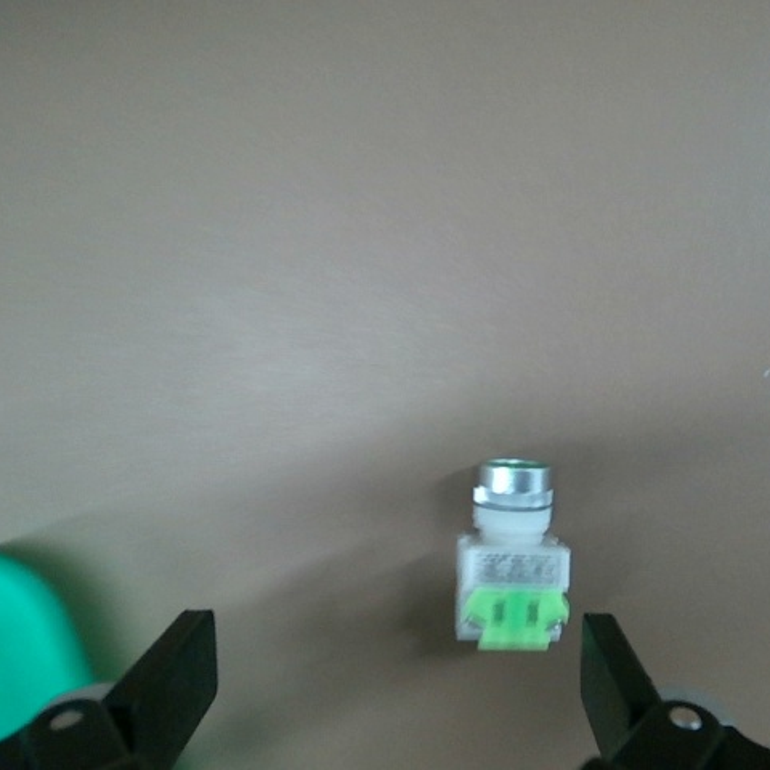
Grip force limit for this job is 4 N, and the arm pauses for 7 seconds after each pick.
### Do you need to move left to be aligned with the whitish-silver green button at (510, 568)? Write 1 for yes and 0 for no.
0

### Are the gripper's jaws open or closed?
Open, with the jaws apart.

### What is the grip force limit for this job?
4 N

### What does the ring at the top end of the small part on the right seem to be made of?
It seems to be made of shiny metal.

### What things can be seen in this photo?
A push-button switch part in white, silver and green, part of a teal object at the left edge, and two black gripper jaws on a plain grey-brown surface.

